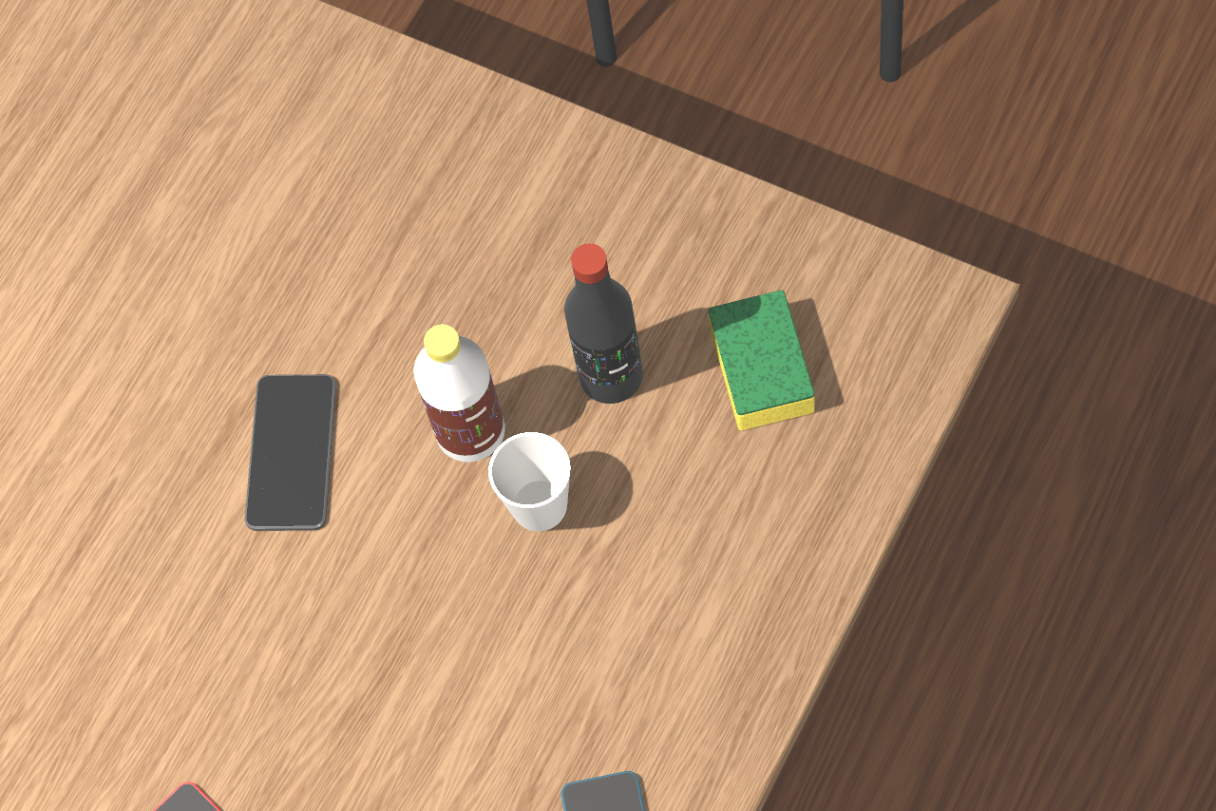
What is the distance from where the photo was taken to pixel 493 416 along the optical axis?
92.04 inches

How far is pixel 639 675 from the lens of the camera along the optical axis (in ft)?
7.504

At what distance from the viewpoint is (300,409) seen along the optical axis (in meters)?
2.413

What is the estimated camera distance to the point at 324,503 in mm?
2372

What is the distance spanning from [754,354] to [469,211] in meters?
0.329

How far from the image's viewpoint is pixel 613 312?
2.258 metres

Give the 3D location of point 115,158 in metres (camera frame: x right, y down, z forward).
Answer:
(-0.484, -0.243, 2.553)

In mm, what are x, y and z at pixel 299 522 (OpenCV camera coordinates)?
(-281, 107, 2366)

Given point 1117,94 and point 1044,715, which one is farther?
point 1117,94

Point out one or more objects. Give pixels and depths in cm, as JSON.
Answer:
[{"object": "bottle", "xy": [459, 395], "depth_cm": 226.3}, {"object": "phone", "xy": [291, 453], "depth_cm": 239.6}]

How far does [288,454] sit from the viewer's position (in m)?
2.395

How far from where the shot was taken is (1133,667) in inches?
121.28

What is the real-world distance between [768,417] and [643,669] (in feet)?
0.853

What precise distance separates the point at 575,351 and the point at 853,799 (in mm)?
932

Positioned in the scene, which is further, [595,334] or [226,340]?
[226,340]

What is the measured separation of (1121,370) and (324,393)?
1222mm

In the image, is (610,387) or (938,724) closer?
(610,387)

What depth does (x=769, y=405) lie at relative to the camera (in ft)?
7.678
